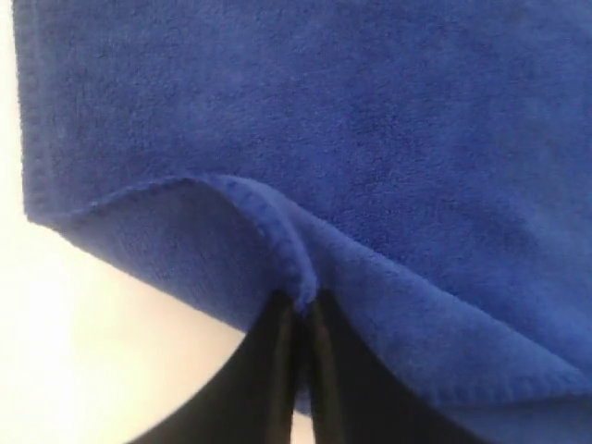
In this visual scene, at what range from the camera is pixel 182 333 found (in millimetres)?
137

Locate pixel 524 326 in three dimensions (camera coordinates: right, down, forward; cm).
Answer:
(6.9, 3.7, 13.7)

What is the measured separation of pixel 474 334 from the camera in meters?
0.133

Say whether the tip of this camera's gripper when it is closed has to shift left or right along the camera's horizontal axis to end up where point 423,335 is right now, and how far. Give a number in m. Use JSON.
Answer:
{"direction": "right", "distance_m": 0.035}

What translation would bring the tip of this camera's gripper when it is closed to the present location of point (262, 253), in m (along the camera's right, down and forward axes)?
(-0.010, -0.018, 0.003)

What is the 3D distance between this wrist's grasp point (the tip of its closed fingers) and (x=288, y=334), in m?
0.028

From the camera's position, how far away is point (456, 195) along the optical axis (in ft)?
0.450

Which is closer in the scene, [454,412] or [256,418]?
[256,418]

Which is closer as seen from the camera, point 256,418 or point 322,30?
point 256,418

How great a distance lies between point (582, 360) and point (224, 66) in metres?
0.137

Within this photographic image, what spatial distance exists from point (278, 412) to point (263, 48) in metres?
0.101

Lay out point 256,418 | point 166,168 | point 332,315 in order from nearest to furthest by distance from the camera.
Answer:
point 256,418
point 332,315
point 166,168

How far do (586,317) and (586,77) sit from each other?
3.01 inches

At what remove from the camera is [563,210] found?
14.4cm

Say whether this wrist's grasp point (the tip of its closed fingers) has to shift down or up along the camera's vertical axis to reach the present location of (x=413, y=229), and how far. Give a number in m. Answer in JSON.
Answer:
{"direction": "up", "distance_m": 0.023}

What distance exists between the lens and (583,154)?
0.147 metres

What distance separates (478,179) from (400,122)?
0.097ft

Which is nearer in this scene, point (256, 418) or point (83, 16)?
point (256, 418)

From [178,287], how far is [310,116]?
0.201ft

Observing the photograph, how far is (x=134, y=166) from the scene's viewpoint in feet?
0.408

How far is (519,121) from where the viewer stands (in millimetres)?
143

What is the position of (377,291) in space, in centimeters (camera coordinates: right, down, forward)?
(2.4, 2.6, 12.9)

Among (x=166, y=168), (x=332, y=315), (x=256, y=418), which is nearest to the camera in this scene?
(x=256, y=418)

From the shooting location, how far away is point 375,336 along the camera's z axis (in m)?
0.128

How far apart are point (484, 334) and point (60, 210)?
12.4cm

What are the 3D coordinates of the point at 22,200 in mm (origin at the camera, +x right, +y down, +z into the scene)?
(-78, 0, 132)

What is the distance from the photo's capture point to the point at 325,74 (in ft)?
0.443
